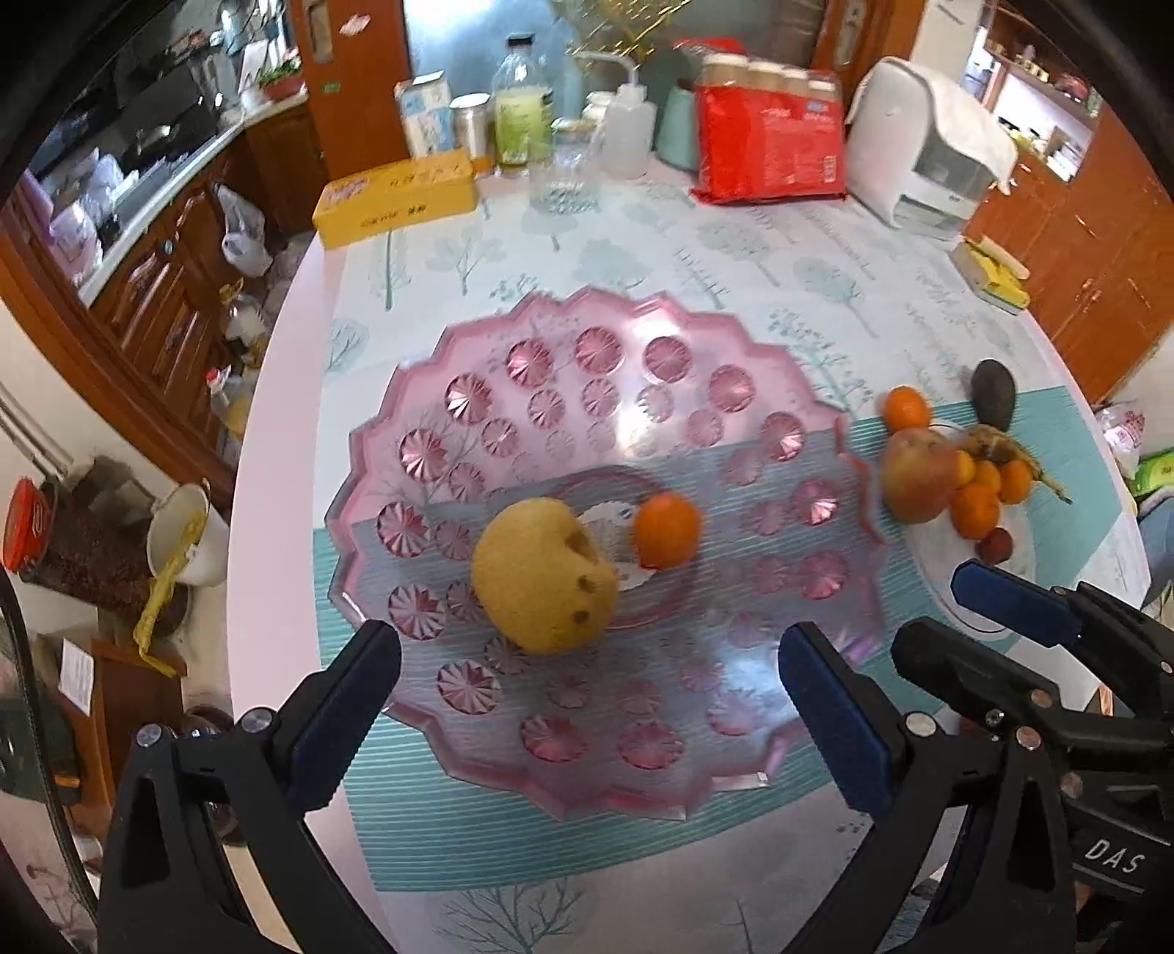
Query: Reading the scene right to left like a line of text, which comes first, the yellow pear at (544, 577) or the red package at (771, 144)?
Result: The red package
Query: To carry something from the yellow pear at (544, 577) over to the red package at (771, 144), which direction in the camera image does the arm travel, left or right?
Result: Right
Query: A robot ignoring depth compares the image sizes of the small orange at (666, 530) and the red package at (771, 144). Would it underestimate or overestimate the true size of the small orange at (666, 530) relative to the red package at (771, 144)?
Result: Overestimate
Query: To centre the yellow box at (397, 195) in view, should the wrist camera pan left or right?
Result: Left
